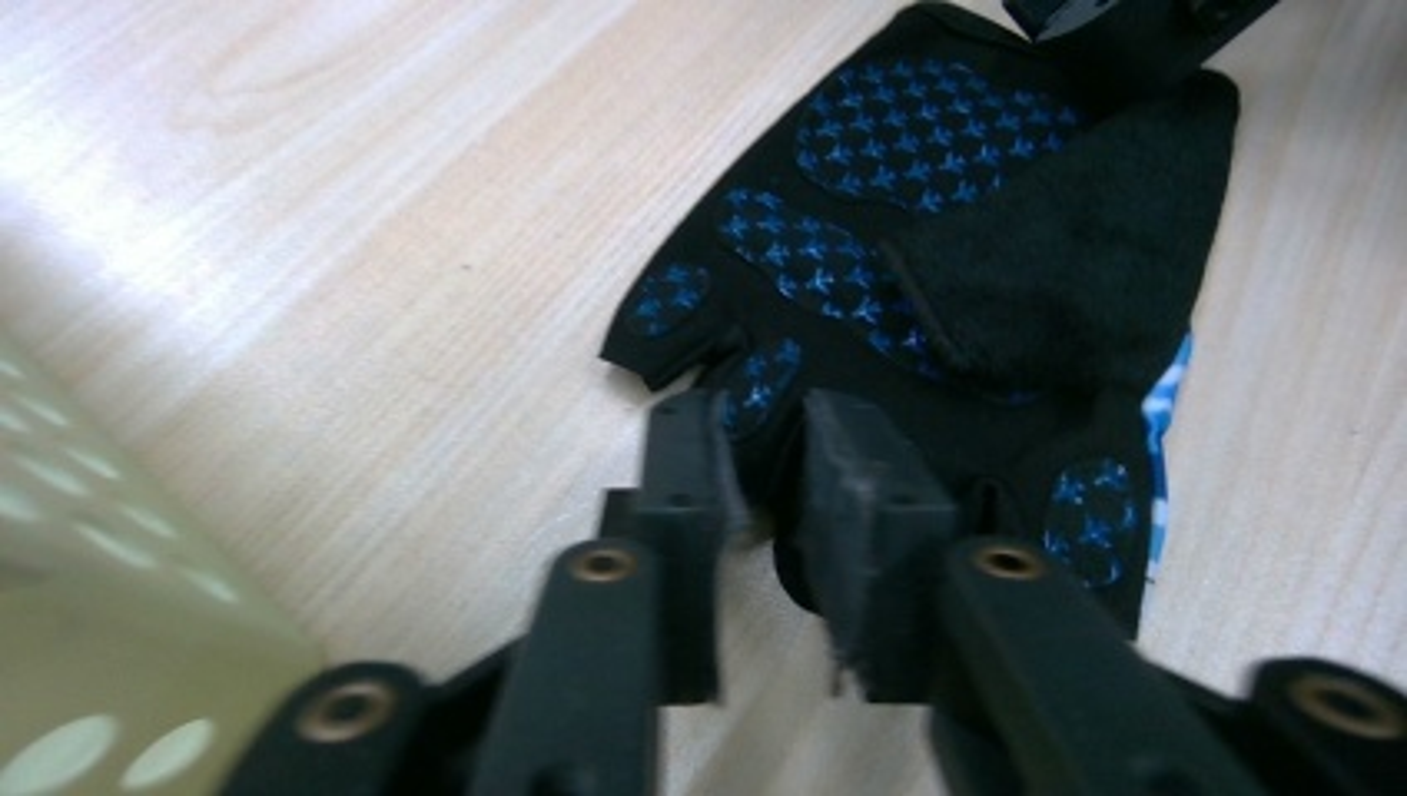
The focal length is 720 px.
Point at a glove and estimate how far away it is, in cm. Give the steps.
Location: (934, 260)
Edges: (651, 259), (1181, 364)
Apparent size = √((1181 - 651)² + (364 - 259)²) = 540 px
Actual size ≈ 8.9 cm
Distance from the camera = focal length × actual size / apparent size = 720 × 8.9 / 540 = 11.9 cm
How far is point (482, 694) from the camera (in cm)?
6.4
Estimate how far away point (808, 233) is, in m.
0.130
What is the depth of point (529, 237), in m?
0.147
